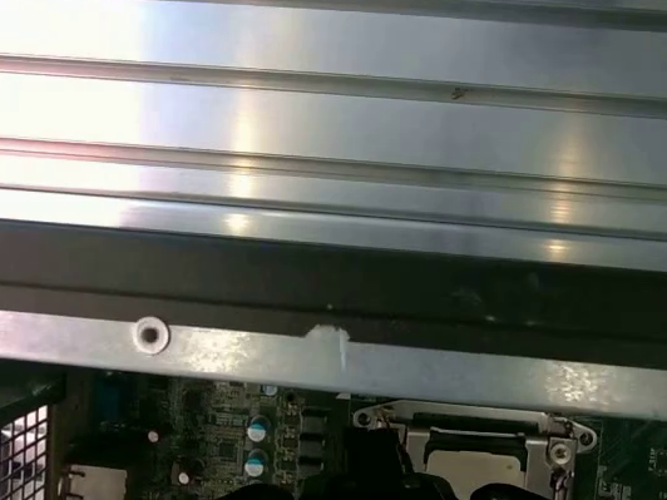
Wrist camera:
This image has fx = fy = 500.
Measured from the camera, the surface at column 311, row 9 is 235 millimeters away.
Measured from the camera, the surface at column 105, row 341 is 65 millimeters away.
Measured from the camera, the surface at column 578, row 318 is 61 millimeters away.
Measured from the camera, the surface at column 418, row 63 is 235 millimeters away.
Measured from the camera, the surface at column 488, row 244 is 237 millimeters away.
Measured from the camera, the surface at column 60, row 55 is 239 millimeters away.
